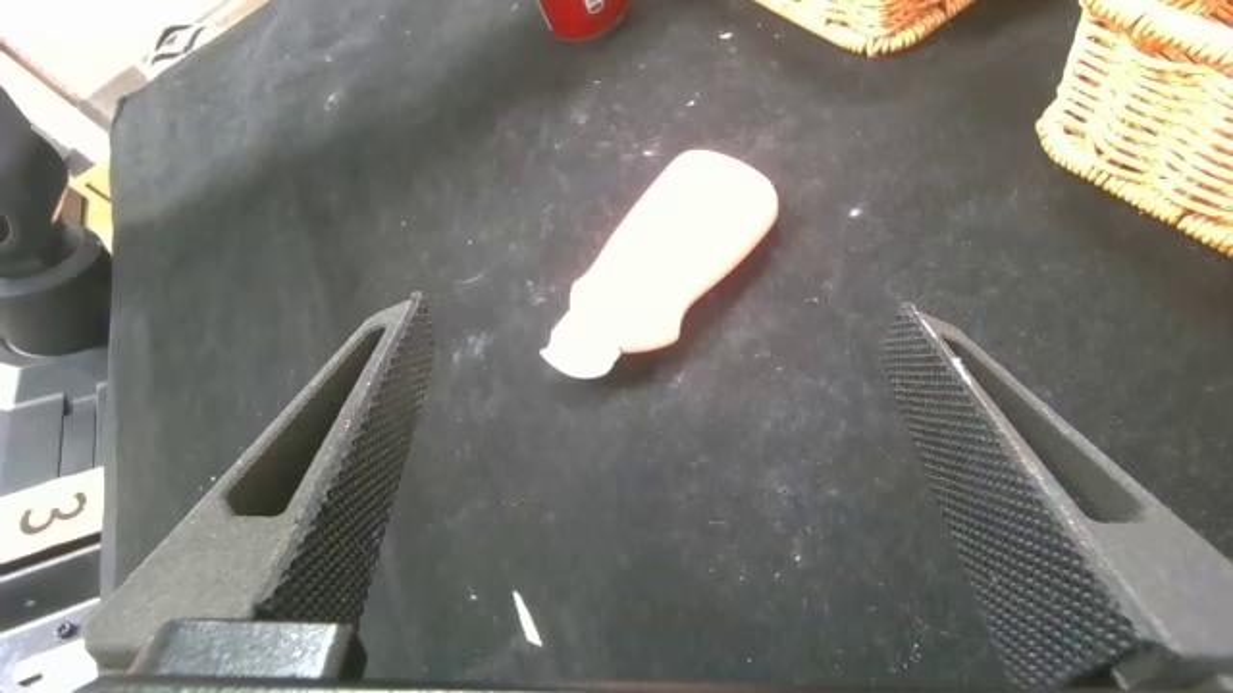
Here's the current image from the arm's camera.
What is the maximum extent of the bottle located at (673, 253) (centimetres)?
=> 11.8 centimetres
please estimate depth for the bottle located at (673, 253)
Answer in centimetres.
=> 26.3 centimetres
